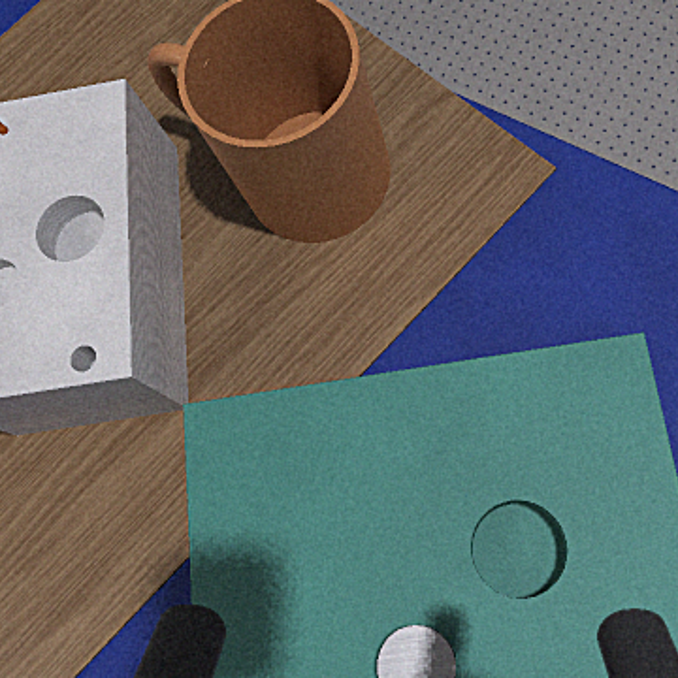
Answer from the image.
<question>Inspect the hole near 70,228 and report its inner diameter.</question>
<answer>32 mm</answer>
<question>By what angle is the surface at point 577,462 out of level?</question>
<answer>0°</answer>
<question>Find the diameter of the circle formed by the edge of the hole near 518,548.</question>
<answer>37 mm</answer>
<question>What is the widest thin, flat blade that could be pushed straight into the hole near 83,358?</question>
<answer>12 mm</answer>
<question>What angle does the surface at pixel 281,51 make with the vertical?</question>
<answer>0°</answer>
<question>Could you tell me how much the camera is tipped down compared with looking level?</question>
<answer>69°</answer>
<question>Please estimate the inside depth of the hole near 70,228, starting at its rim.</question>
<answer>17 mm</answer>
